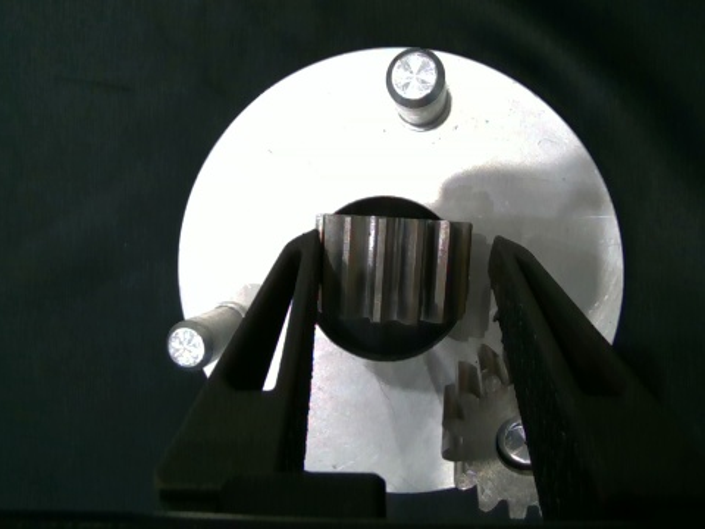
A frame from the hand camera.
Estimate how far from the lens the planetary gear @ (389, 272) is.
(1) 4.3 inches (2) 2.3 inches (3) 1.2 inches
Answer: (1)
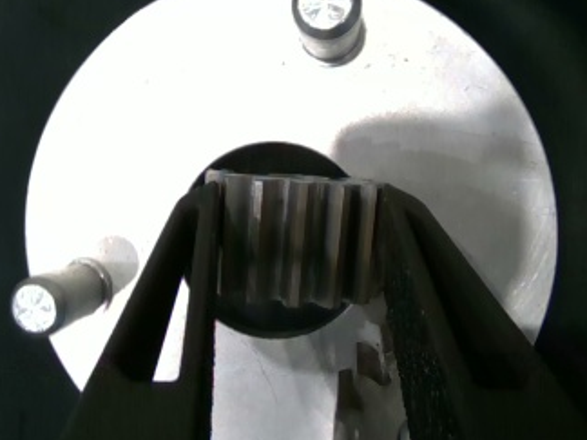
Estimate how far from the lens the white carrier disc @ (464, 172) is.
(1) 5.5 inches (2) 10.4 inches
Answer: (1)
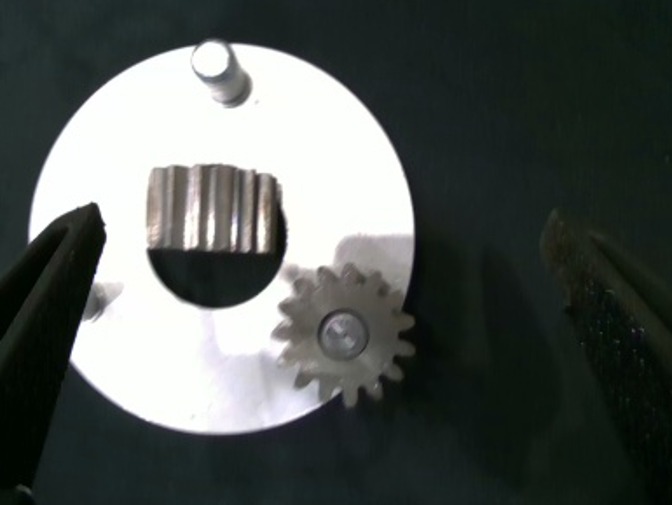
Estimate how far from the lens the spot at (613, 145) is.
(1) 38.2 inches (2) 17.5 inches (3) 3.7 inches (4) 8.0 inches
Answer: (4)
